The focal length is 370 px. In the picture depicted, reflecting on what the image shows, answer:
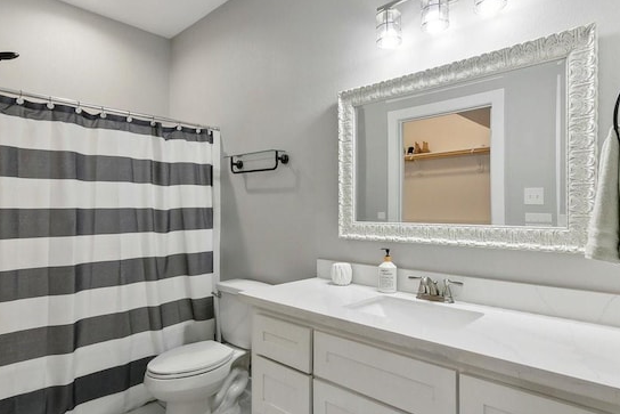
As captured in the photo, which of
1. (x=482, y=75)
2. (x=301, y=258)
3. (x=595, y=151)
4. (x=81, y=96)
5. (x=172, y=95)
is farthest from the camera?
(x=172, y=95)

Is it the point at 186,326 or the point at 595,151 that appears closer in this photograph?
the point at 595,151

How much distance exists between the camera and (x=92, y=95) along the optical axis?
2.69 m

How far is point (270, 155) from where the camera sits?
90.0 inches

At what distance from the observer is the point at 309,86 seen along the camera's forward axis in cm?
208

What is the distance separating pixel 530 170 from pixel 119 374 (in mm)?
2224

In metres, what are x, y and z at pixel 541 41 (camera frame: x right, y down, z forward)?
(0.79, -0.56, 1.32)

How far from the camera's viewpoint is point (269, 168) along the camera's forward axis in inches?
89.9

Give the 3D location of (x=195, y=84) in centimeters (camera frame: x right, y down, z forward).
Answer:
(-88, -93, 287)

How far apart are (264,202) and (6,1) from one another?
2.03 meters

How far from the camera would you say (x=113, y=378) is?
200 centimetres

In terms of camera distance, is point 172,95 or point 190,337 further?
point 172,95

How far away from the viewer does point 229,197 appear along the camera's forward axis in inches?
101

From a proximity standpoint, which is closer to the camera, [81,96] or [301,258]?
[301,258]

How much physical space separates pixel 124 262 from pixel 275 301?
1.13 meters

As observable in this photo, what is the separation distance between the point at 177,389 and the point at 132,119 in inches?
58.9

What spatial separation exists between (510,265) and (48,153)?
2146 millimetres

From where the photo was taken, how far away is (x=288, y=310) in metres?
1.36

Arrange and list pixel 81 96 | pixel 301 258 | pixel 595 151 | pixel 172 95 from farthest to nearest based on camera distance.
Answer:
pixel 172 95
pixel 81 96
pixel 301 258
pixel 595 151

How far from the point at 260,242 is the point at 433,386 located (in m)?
1.50

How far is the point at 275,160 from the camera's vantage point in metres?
2.24

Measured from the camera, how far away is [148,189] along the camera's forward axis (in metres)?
2.20

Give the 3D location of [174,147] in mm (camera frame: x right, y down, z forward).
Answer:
(-847, -369, 2337)
